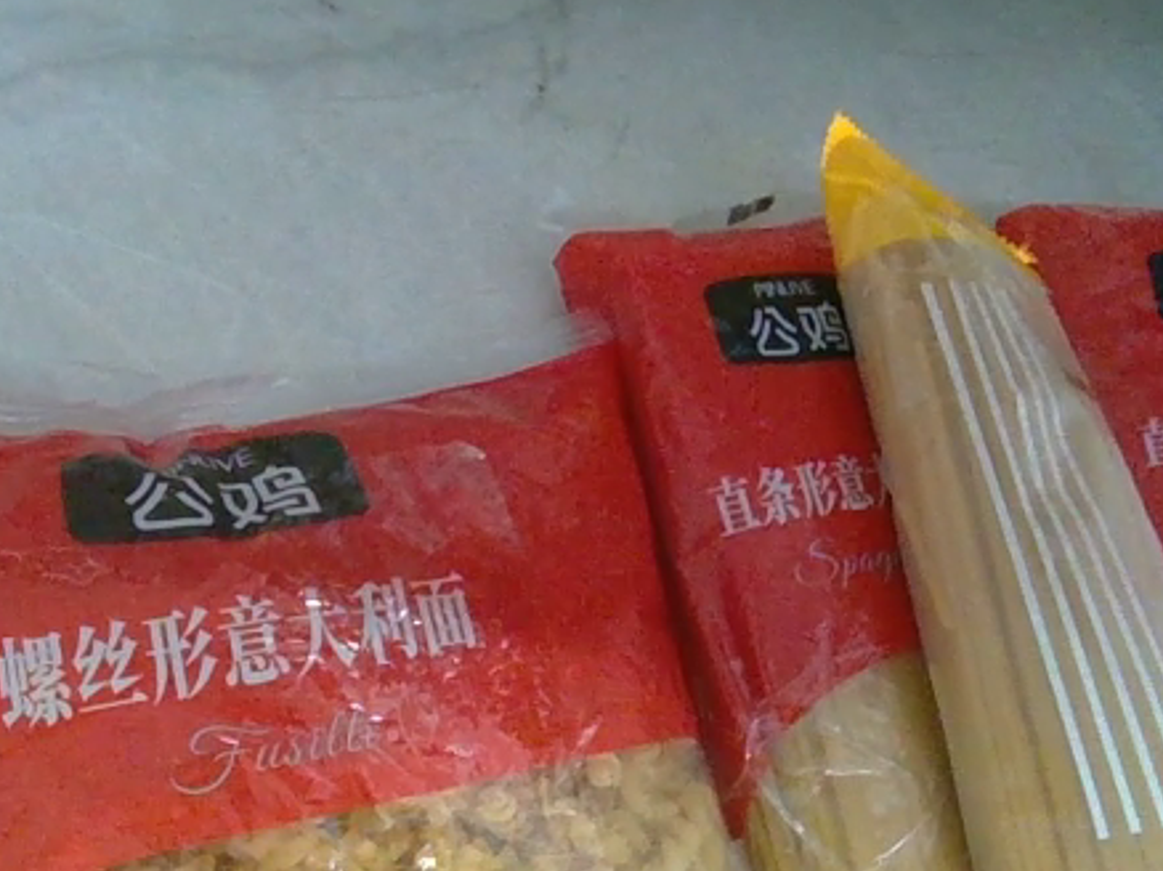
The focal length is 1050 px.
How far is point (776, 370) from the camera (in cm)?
21.6
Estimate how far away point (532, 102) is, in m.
0.263
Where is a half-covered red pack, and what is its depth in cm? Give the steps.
Pixel: (728, 327)
Edge pixels: (681, 599), (894, 533)
Size in the image = sqrt((894 - 681)^2 + (599 - 533)^2) = 223 px
Actual size: about 4.5 cm
Depth = focal length * actual size / size in the image = 1050 * 4.5 / 223 = 21.2 cm
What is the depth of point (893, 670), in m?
0.200
